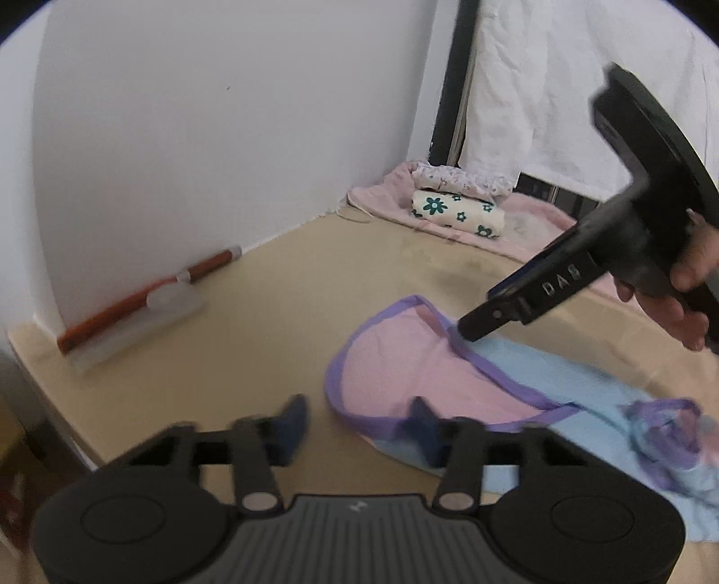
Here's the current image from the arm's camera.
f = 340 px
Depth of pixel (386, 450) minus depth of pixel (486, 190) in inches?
-11.2 inches.

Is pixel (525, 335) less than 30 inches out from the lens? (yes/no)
Yes.

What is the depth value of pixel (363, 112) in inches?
18.8 inches.

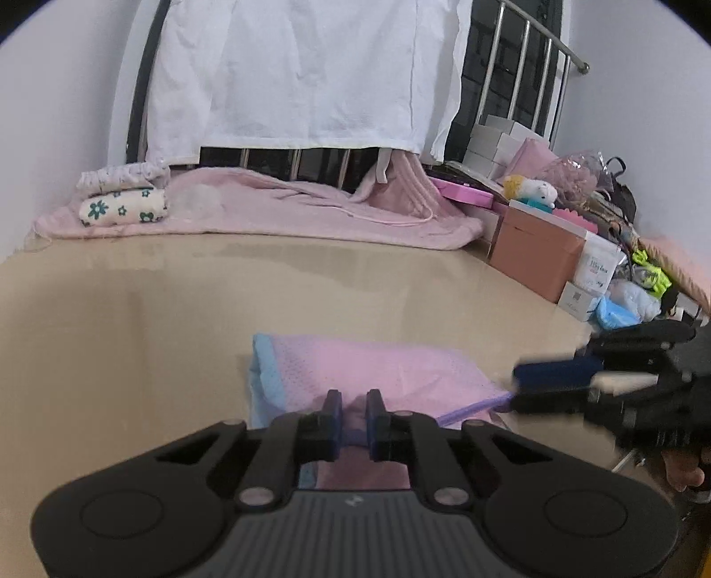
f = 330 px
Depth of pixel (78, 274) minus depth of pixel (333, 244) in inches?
-9.7 inches.

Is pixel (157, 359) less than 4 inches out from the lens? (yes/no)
No.

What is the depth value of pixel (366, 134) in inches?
27.0 inches.

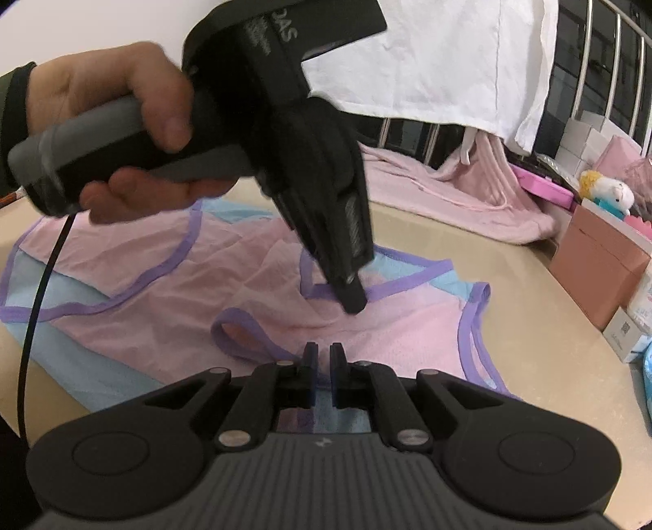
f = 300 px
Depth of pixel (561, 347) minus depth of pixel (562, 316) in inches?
-2.3 inches.

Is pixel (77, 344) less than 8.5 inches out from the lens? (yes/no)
Yes.

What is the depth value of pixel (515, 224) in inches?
20.0 inches.

